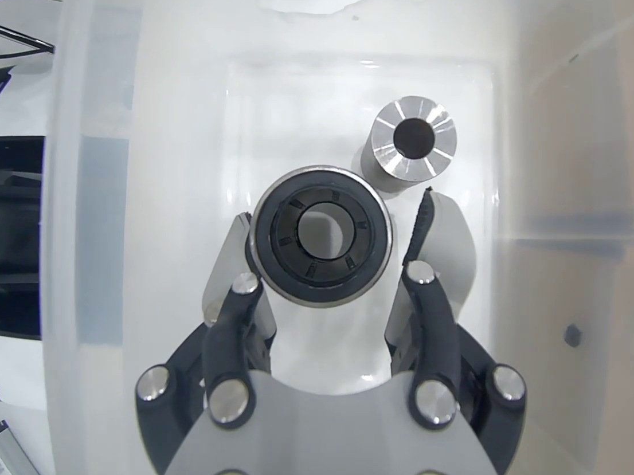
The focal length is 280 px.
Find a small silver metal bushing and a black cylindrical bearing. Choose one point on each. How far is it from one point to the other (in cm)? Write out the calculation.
Small silver metal bushing: at (412, 140), depth ~ 11.9 cm
Black cylindrical bearing: at (312, 281), depth ~ 10.0 cm
Difference in the image plane ~ 6.9 cm
Depth difference = 11.9 - 10.0 = 1.9 cm
Distance = sqrt(difference in the image plane**2 + depth difference**2) = sqrt(6.9**2 + 1.9**2) = 7.2 cm
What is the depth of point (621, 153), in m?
0.094
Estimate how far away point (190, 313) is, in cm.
16.1
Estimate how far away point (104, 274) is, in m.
0.160
